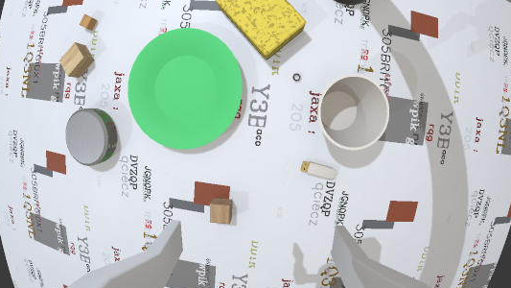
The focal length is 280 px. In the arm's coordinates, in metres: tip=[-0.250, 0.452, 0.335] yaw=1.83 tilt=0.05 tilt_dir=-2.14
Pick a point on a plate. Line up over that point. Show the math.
Plate: at (185, 88)
Spot straight below the gripper: (266, 149)
Gap right in the picture: about -0.115 m
Gap up in the picture: about 0.079 m
Picture right, in the arm's axes = (cos(yaw), sin(yaw)) = (cos(1.83), sin(1.83)) = (-0.256, 0.967)
Picture up, in the arm's axes = (-sin(yaw), cos(yaw)) = (-0.967, -0.256)
Move = gap right * picture right + gap up * picture up = -0.115 * (-0.256, 0.967) + 0.079 * (-0.967, -0.256) = (-0.047, -0.131) m
New position = tip + move = (-0.250, 0.452) + (-0.047, -0.131) = (-0.297, 0.321) m
Length of the move = sqrt((-0.047)^2 + (-0.131)^2) = 0.139 m
Lined up before moving (within 0.02 m)? 0.139 >= 0.02, so no
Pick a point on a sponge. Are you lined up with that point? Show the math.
Sponge: at (260, 12)
Spot straight below the gripper: (266, 149)
Gap right in the picture: about -0.014 m
Gap up in the picture: about 0.174 m
Picture right, in the arm's axes = (cos(yaw), sin(yaw)) = (cos(1.83), sin(1.83)) = (-0.256, 0.967)
Picture up, in the arm's axes = (-sin(yaw), cos(yaw)) = (-0.967, -0.256)
Move = gap right * picture right + gap up * picture up = -0.014 * (-0.256, 0.967) + 0.174 * (-0.967, -0.256) = (-0.165, -0.058) m
New position = tip + move = (-0.250, 0.452) + (-0.165, -0.058) = (-0.415, 0.394) m
Length of the move = sqrt((-0.165)^2 + (-0.058)^2) = 0.175 m
Lined up (within 0.02 m)? 0.175 >= 0.02, so no
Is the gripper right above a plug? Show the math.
Plug: at (318, 170)
Spot straight below the gripper: (266, 149)
Gap right in the picture: about 0.072 m
Gap up in the picture: about -0.025 m
Picture right, in the arm's axes = (cos(yaw), sin(yaw)) = (cos(1.83), sin(1.83)) = (-0.256, 0.967)
Picture up, in the arm's axes = (-sin(yaw), cos(yaw)) = (-0.967, -0.256)
Move = gap right * picture right + gap up * picture up = 0.072 * (-0.256, 0.967) + (-0.025) * (-0.967, -0.256) = (0.006, 0.076) m
New position = tip + move = (-0.250, 0.452) + (0.006, 0.076) = (-0.244, 0.528) m
Length of the move = sqrt(0.006^2 + 0.076^2) = 0.076 m
Lined up (within 0.02 m)? 0.076 >= 0.02, so no
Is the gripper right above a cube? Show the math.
Cube: at (220, 210)
Spot straight below the gripper: (266, 149)
Gap right in the picture: about -0.058 m
Gap up in the picture: about -0.082 m
Picture right, in the arm's axes = (cos(yaw), sin(yaw)) = (cos(1.83), sin(1.83)) = (-0.256, 0.967)
Picture up, in the arm's axes = (-sin(yaw), cos(yaw)) = (-0.967, -0.256)
Move = gap right * picture right + gap up * picture up = -0.058 * (-0.256, 0.967) + (-0.082) * (-0.967, -0.256) = (0.094, -0.035) m
New position = tip + move = (-0.250, 0.452) + (0.094, -0.035) = (-0.156, 0.417) m
Length of the move = sqrt(0.094^2 + (-0.035)^2) = 0.100 m
Lined up (within 0.02 m)? 0.100 >= 0.02, so no
